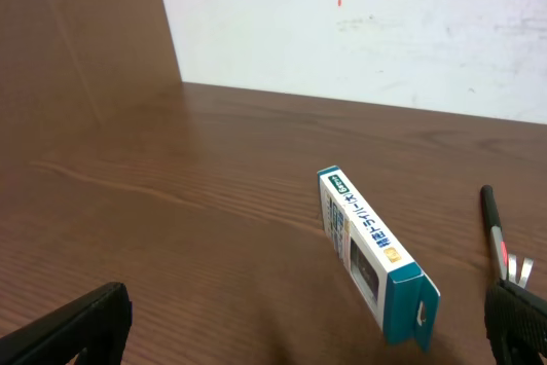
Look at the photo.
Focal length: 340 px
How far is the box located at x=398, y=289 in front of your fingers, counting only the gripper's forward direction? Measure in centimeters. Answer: It's 8.6 cm.
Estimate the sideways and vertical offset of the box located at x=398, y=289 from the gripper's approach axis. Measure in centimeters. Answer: Move the gripper 4.9 cm right and 8.0 cm down.
